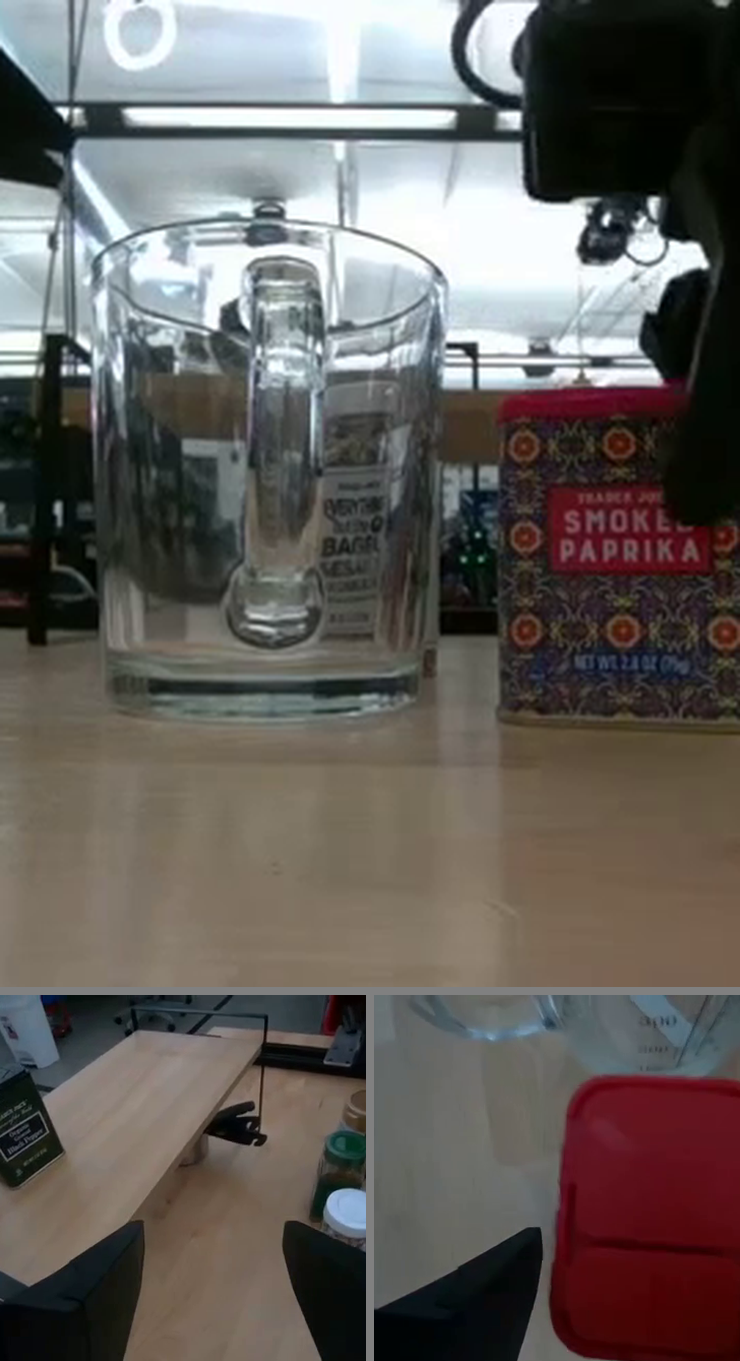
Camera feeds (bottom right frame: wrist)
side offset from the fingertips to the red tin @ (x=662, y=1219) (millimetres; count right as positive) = 3
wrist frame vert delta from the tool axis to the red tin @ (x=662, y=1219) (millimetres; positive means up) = 22
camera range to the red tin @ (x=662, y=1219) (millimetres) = 75
